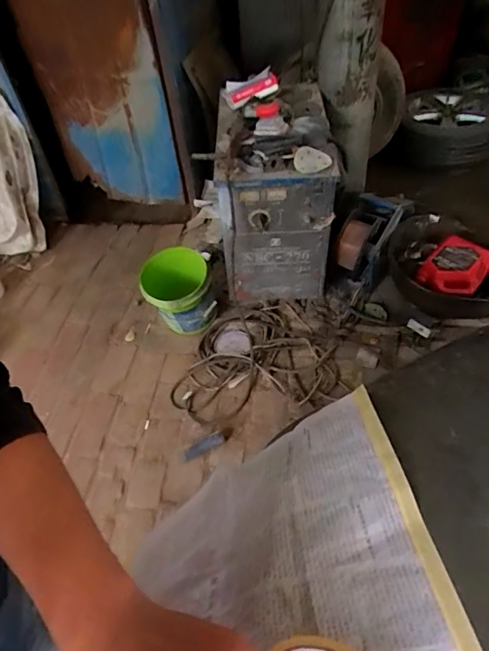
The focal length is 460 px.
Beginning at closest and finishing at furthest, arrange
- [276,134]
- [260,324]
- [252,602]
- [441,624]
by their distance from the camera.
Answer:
[441,624], [252,602], [276,134], [260,324]

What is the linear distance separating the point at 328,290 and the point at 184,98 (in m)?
1.113

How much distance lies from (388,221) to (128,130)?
1290 millimetres

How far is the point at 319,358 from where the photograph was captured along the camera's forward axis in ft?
5.454

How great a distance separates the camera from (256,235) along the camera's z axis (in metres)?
1.518

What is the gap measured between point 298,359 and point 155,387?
0.533m

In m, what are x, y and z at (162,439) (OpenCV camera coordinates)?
(-0.270, 0.374, 1.497)

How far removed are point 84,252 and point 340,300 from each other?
49.03 inches

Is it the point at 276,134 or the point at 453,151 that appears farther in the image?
the point at 453,151

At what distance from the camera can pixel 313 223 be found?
147.6 centimetres

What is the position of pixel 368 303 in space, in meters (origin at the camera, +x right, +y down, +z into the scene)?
(0.477, -0.084, 1.753)

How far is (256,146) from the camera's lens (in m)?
1.368

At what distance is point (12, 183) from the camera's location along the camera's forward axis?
2.079 metres

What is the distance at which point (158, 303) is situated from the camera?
161.9 cm

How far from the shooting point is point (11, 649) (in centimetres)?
42.2

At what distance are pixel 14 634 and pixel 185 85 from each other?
2.129 m

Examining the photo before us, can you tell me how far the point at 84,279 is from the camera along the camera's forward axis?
6.983 ft

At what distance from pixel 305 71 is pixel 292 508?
6.500 feet

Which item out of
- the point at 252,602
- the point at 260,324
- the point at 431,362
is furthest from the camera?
the point at 260,324

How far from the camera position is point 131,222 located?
2.371m

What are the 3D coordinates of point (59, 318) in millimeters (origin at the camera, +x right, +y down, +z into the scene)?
(-800, -31, 1976)

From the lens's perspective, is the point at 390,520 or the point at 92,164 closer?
the point at 390,520

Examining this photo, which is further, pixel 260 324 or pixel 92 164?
pixel 92 164
